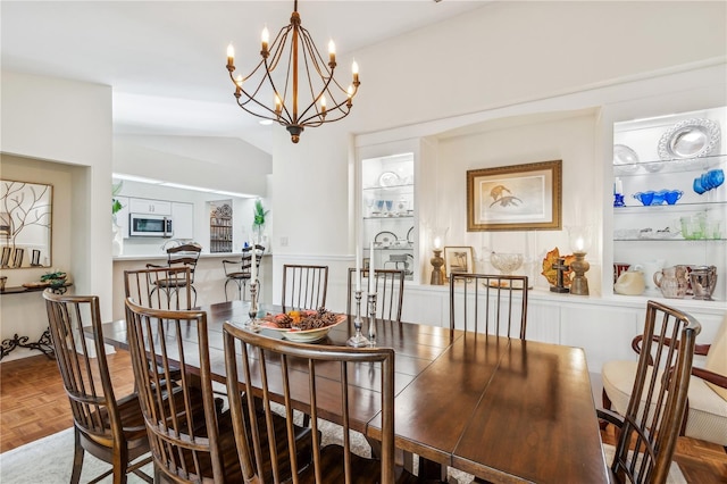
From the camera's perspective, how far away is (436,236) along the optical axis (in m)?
3.43

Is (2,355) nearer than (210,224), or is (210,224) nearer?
(2,355)

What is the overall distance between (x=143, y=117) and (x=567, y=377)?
5765 mm

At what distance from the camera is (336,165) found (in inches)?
142

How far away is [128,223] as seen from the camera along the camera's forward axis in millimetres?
6852

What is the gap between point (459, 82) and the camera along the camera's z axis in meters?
2.97

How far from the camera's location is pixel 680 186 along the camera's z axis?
2445 mm

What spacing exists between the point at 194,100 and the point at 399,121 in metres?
2.66

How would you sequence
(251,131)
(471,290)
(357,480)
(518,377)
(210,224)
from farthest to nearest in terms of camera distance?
(210,224) > (251,131) > (471,290) > (518,377) > (357,480)

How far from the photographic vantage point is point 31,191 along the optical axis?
11.9 ft

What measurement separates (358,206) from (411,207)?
22.2 inches

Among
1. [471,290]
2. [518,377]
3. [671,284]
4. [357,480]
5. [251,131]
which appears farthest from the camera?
[251,131]

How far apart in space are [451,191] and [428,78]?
105cm

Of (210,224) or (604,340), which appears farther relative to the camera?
(210,224)

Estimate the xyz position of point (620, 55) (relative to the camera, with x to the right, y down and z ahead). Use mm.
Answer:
(1732, -1258, 2385)

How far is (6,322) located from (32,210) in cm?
115

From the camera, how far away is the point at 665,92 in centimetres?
233

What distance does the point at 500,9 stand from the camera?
9.16ft

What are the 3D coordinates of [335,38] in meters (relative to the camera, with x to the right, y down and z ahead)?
(-0.26, -1.87, 3.25)

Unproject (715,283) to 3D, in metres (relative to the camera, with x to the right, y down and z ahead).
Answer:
(2.27, 0.27, 2.29)

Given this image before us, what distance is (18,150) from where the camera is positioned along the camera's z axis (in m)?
3.24

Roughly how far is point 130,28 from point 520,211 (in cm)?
357

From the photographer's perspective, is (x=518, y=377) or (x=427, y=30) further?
(x=427, y=30)
